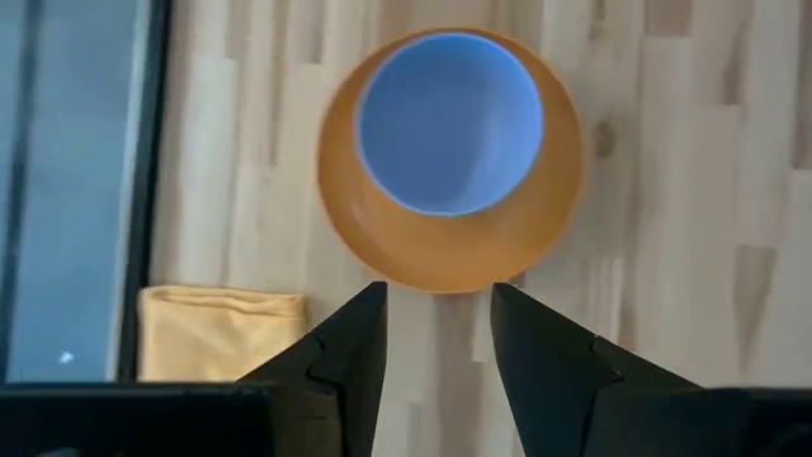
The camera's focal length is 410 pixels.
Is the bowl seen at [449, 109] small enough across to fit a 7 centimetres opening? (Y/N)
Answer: N
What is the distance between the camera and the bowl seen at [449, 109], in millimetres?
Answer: Around 376 millimetres.
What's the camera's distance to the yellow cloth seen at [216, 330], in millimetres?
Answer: About 424 millimetres from the camera.
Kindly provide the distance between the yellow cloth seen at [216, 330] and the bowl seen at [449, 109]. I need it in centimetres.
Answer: approx 32.3 centimetres
